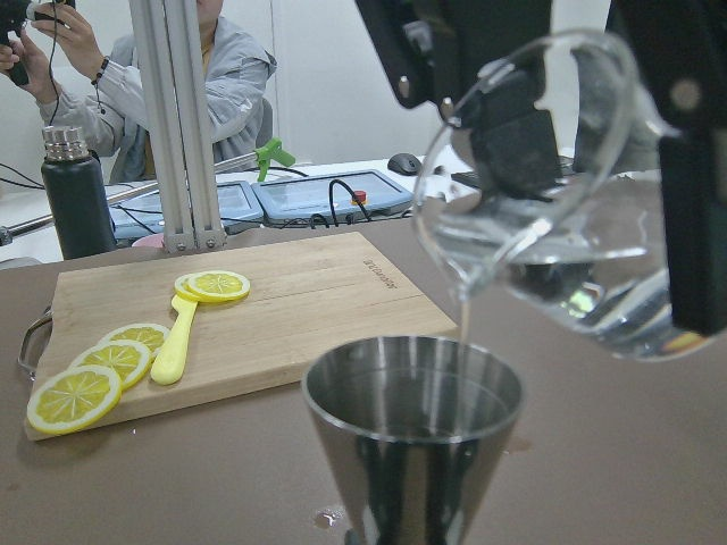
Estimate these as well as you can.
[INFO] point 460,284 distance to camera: 15.5 cm
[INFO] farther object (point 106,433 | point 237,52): point 237,52
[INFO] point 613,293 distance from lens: 14.6 cm
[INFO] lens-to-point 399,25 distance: 18.4 cm
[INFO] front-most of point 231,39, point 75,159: point 75,159
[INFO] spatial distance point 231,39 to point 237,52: 4.4 cm
